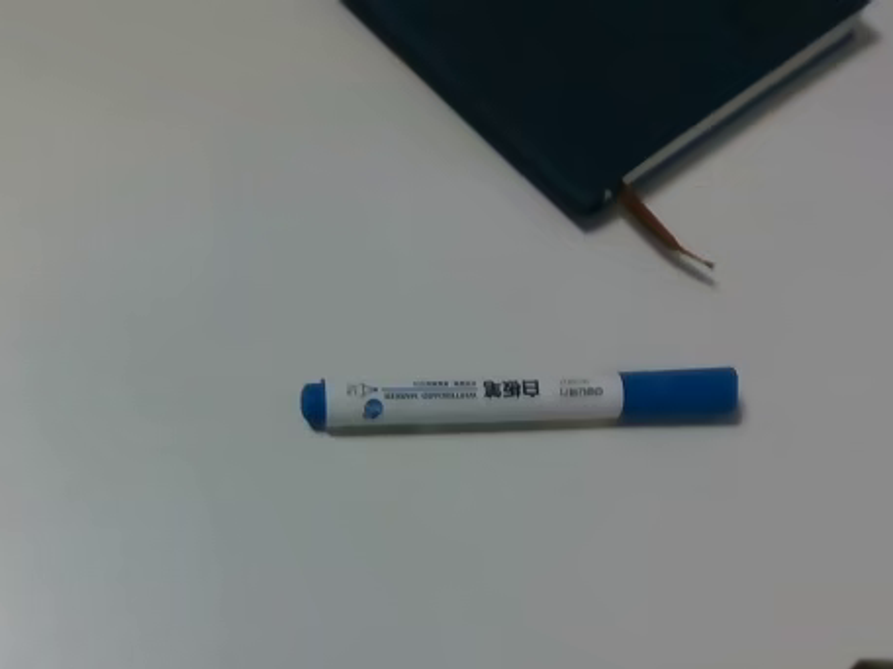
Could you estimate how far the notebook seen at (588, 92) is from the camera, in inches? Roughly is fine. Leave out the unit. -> 17
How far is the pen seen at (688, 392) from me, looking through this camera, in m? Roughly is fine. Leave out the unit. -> 0.39
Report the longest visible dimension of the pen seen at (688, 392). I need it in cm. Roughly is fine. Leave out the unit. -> 14
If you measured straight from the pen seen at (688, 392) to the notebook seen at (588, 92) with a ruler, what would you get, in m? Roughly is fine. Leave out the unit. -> 0.12
